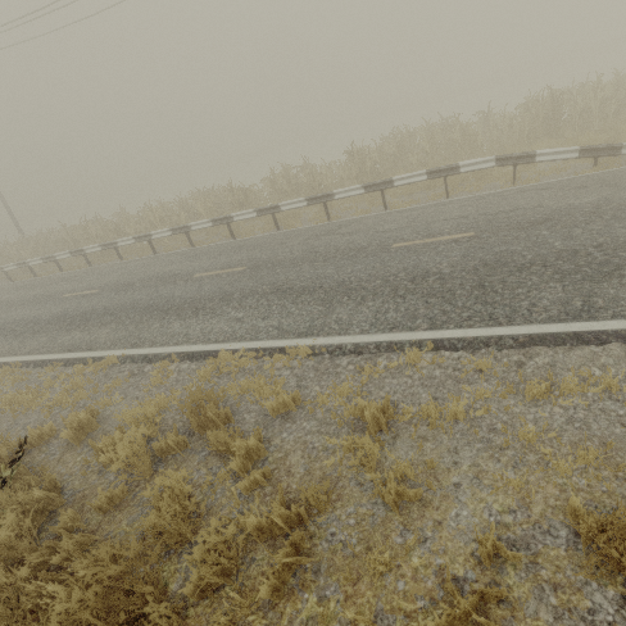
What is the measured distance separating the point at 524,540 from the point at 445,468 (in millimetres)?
930

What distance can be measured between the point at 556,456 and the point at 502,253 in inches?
173

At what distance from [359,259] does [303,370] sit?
143 inches

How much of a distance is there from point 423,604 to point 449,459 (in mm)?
1334

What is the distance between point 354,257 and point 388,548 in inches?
265

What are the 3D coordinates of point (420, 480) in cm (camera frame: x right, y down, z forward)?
(102, 158, 376)

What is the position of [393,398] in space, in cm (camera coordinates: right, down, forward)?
(101, 106, 501)

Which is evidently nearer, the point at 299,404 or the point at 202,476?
the point at 202,476

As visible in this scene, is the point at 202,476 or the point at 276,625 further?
the point at 202,476

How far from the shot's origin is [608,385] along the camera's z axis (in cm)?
403

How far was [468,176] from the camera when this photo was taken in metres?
13.4

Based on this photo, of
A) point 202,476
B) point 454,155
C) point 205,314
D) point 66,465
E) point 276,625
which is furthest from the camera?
point 454,155

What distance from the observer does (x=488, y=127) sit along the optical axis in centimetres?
1759

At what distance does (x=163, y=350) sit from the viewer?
819cm

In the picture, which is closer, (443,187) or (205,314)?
(205,314)

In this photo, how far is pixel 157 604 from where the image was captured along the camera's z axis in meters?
3.45

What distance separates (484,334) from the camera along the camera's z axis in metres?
5.32

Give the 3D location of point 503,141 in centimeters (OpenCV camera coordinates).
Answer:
(773, -691, 1610)

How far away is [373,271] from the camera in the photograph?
26.9ft

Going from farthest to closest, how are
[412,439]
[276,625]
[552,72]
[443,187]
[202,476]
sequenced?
1. [552,72]
2. [443,187]
3. [202,476]
4. [412,439]
5. [276,625]

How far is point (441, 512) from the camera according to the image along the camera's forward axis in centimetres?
347

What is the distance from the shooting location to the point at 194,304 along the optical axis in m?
9.81

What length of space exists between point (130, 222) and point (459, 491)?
858 inches
